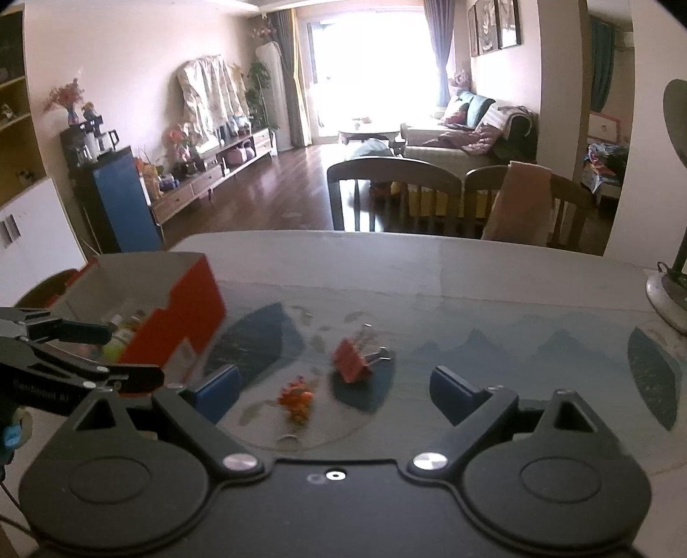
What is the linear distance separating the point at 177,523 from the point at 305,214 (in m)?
2.67

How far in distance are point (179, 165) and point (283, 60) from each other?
2468 mm

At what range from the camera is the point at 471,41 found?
3.11 meters

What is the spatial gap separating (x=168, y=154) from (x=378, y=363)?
3.30 metres

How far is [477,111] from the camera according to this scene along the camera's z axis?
2459mm

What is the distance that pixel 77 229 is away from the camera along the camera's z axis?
179.3cm

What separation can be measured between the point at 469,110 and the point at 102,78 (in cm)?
343.2

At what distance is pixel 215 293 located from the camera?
1.432 feet

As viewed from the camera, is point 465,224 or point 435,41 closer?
point 465,224

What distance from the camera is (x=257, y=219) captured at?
8.677 feet

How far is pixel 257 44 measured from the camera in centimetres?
377.3

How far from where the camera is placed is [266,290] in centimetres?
51.2

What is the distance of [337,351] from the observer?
0.38m

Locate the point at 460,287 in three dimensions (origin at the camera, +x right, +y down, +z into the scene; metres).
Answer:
(0.181, 0.011, 0.477)

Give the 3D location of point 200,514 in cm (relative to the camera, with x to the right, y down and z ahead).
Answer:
(-2.4, 3.9, 3.9)

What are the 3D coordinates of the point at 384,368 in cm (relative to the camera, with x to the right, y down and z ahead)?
(4.8, 10.4, 36.7)

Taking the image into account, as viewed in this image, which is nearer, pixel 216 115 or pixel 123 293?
pixel 123 293

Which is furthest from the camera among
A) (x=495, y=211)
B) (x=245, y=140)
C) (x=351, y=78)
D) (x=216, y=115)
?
(x=351, y=78)

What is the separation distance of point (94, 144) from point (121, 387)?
2.63m

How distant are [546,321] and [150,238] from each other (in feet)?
8.69

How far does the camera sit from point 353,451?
0.28 m

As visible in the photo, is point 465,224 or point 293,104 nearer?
point 465,224

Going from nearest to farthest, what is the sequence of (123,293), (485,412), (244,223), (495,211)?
(485,412)
(123,293)
(495,211)
(244,223)
